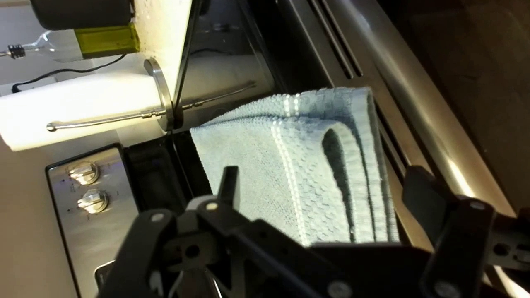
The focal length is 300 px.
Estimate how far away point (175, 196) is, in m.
0.753
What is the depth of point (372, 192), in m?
0.214
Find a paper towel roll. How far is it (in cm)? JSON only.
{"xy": [100, 95], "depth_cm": 60.2}
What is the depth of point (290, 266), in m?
0.077
